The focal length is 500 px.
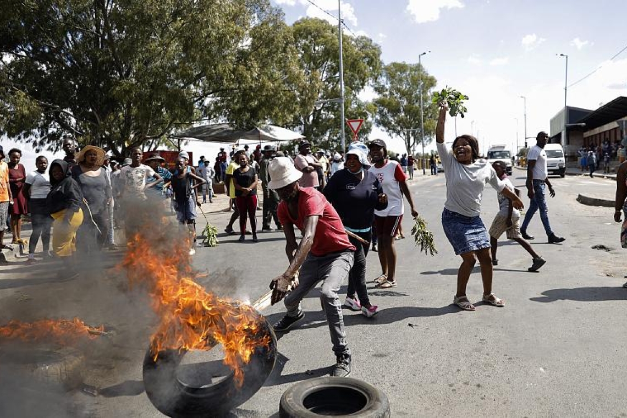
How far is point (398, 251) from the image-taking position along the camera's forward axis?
8.84m

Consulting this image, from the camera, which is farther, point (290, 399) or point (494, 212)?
point (494, 212)

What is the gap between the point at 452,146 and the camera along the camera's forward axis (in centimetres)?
543

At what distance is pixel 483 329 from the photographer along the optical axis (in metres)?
4.79

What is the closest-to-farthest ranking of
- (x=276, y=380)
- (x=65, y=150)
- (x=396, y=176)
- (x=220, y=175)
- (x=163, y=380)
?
1. (x=163, y=380)
2. (x=276, y=380)
3. (x=396, y=176)
4. (x=65, y=150)
5. (x=220, y=175)

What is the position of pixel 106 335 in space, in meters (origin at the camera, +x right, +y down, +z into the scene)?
(-1.64, 1.00, 3.95)

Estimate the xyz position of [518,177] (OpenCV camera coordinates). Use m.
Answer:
(13.09, -2.02, 31.89)

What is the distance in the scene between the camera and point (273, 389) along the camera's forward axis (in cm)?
372

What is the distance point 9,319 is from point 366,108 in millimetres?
43650

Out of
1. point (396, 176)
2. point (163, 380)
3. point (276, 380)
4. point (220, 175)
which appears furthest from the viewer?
point (220, 175)

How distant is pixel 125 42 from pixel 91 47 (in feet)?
4.44

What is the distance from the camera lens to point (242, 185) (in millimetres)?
10312

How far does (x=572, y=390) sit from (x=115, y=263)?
3700 mm

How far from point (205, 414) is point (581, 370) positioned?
9.25 ft

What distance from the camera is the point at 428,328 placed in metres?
4.86

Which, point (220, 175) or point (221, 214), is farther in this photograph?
point (220, 175)

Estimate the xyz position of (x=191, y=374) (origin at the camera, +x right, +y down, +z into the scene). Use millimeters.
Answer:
(-923, 1247, 3766)

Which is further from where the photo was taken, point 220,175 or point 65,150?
point 220,175

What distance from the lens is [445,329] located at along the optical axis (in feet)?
15.9

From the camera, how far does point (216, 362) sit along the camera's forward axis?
4.09m

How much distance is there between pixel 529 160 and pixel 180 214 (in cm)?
635

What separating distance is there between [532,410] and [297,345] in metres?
2.02

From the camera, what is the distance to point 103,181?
7379 millimetres
